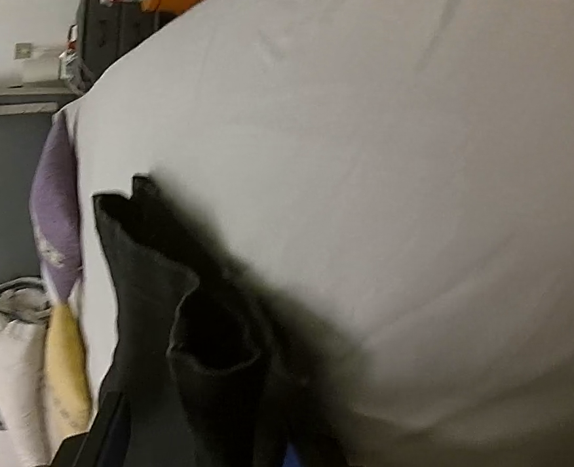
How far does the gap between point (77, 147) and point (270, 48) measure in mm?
1137

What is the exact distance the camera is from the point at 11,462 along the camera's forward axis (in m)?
2.16

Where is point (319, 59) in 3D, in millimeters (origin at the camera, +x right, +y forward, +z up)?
(14, 135, 62)

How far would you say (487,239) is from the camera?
0.282 ft

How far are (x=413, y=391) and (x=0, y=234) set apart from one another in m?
2.59

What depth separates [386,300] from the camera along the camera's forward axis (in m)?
0.11

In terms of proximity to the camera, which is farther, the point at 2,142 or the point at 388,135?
the point at 2,142

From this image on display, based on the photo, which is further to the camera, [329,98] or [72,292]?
[72,292]

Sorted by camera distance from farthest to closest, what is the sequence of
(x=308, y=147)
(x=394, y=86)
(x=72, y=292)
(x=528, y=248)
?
(x=72, y=292) → (x=308, y=147) → (x=394, y=86) → (x=528, y=248)

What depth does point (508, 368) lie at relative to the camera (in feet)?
0.26

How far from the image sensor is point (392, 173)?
0.11 meters

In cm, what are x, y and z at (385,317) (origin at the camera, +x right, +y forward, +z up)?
(2.9, 11.2, -2.3)

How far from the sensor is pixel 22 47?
6.652 feet

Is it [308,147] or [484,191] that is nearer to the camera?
[484,191]

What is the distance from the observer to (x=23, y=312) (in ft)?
5.52

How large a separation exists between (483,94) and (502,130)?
0.01m

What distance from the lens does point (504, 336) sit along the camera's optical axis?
8.0 centimetres

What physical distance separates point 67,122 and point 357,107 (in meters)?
1.28

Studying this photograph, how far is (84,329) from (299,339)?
1.27 m

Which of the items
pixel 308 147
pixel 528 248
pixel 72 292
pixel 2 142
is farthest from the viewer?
pixel 2 142

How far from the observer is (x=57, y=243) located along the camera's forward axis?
1.03 metres

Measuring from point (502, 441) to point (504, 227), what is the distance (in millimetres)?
48

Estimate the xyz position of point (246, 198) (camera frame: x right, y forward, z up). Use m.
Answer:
(-0.018, 0.180, 0.016)
